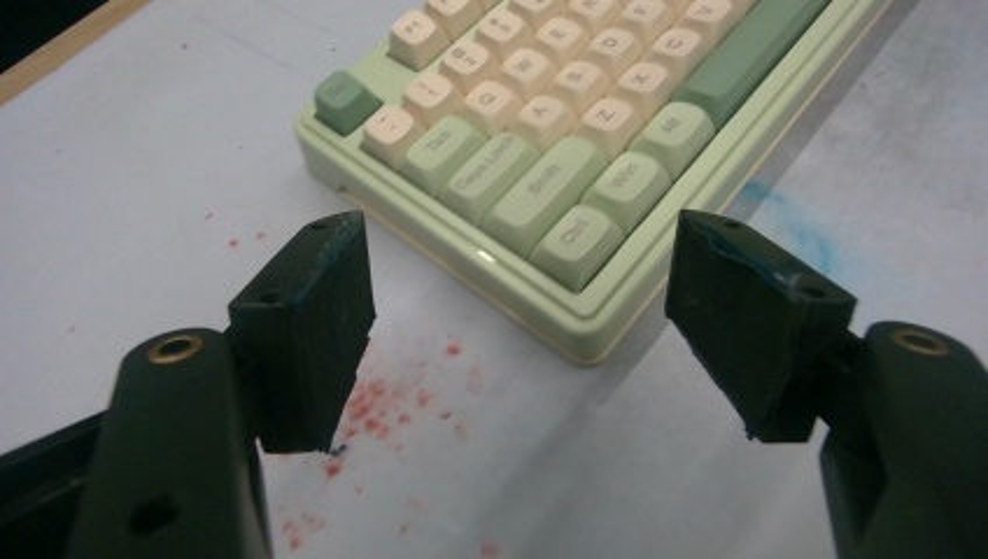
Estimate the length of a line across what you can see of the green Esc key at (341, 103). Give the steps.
True span ~ 1.9 cm
Endpoints: (323, 122), (361, 84)
Apparent span = sqrt((361 - 323)**2 + (122 - 84)**2) = 54 px
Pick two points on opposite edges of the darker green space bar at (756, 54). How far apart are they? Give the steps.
True span ~ 1.7 cm
Endpoints: (732, 32), (772, 68)
Apparent span = sqrt((772 - 732)**2 + (68 - 32)**2) = 54 px
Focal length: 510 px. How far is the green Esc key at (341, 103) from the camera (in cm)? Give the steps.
Depth = focal length * true span / apparent span = 510 * 1.9 / 54 = 17.9 cm
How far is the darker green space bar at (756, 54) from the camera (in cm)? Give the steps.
Depth = focal length * true span / apparent span = 510 * 1.7 / 54 = 16.1 cm
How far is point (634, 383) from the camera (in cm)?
14.4
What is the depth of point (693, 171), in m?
0.149
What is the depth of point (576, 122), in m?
0.164
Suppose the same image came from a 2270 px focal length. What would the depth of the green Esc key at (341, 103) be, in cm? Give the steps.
Depth = focal length * true span / apparent span = 2270 * 1.9 / 54 = 79.9 cm
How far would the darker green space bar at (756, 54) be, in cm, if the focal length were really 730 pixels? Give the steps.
Depth = focal length * true span / apparent span = 730 * 1.7 / 54 = 23.0 cm
